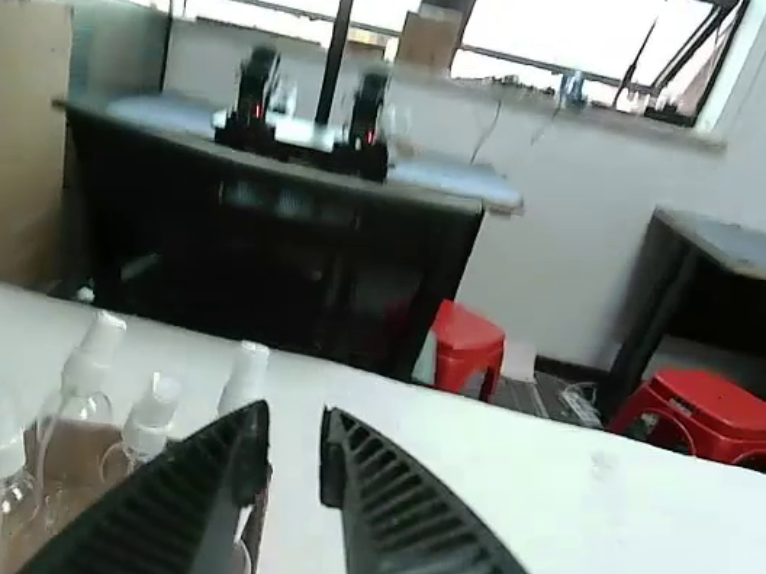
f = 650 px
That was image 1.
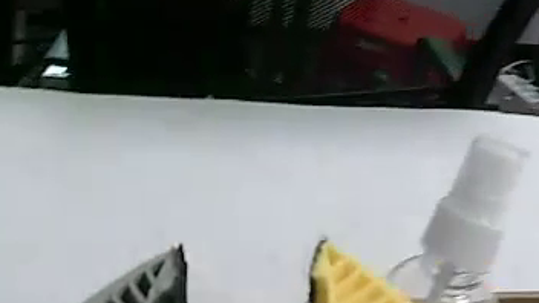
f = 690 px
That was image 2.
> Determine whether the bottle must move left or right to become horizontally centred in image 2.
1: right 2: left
2
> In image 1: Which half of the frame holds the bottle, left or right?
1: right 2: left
2
